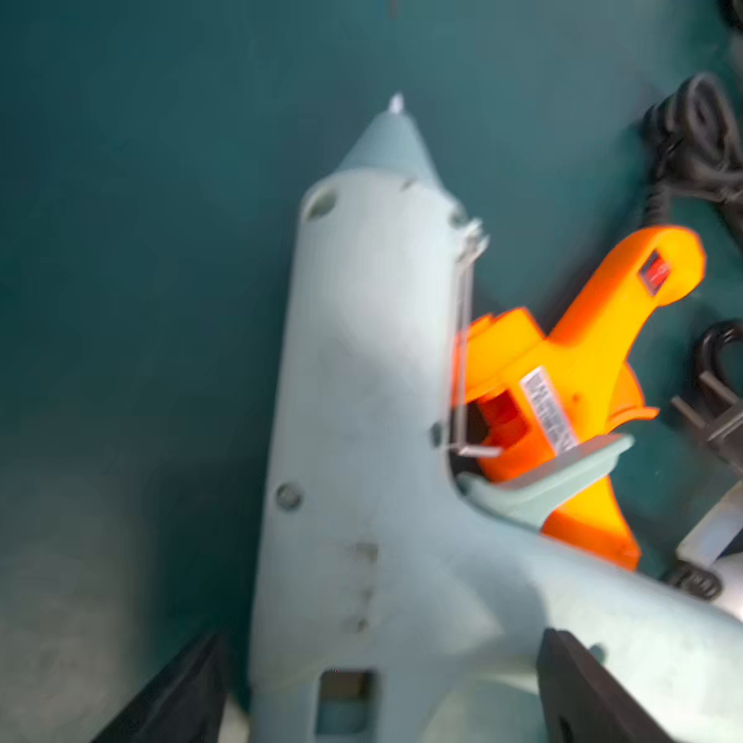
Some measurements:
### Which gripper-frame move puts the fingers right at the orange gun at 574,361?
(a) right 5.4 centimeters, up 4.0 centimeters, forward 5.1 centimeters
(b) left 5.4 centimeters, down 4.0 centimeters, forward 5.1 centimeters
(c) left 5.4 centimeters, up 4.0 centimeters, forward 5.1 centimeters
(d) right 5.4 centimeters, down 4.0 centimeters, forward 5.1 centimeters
a

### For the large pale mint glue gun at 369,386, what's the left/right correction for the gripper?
left 0.4 centimeters

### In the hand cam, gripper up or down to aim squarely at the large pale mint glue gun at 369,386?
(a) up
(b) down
a

